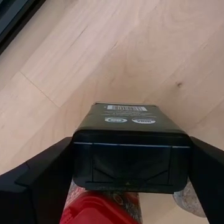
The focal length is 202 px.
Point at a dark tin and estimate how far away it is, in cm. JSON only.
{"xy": [128, 149], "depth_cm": 9.0}
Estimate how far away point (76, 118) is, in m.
0.173
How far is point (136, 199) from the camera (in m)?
0.132
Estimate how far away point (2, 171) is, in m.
0.187
